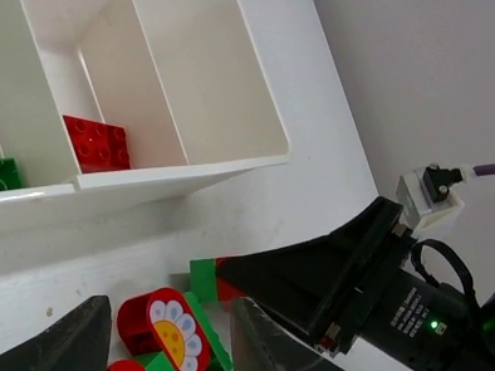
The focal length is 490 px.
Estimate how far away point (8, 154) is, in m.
0.283
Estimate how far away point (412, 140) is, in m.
0.715
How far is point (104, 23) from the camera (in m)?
0.329
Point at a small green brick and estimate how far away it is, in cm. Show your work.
Position in the image: (202, 268)
Edge pixels: (201, 259), (205, 302)
Apparent size = √((205 - 201)² + (302 - 259)²) = 43 px
Real size ≈ 3.1 cm
Distance from the camera = focal length × real size / apparent size = 490 × 3.1 / 43 = 35.3 cm
